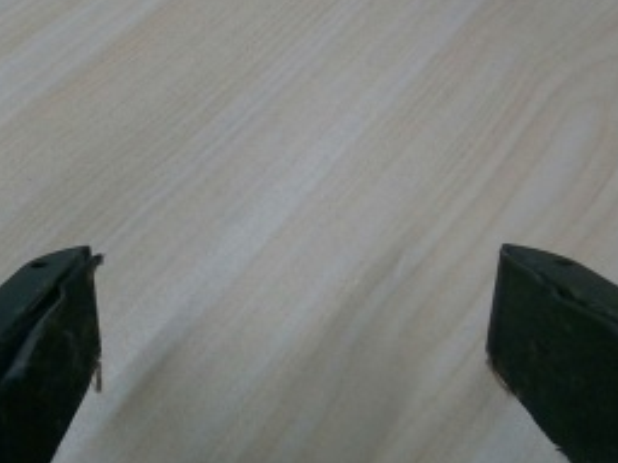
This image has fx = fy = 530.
In this photo, of point x=372, y=49 and point x=249, y=223, the one closer to the camera is point x=249, y=223.
The segment joining point x=20, y=230 and point x=372, y=49 has a length of 12 cm.
The z-distance from the camera to point x=286, y=312 is 13 cm.
The depth of point x=488, y=51 exceeds that of point x=20, y=230 by 4 cm.
The estimated depth of point x=218, y=198 from the camera is 14 cm.
The scene depth at point x=59, y=235 is 13 cm.
In the real scene, point x=286, y=312 and point x=218, y=198 are separated by 4 cm, point to point.
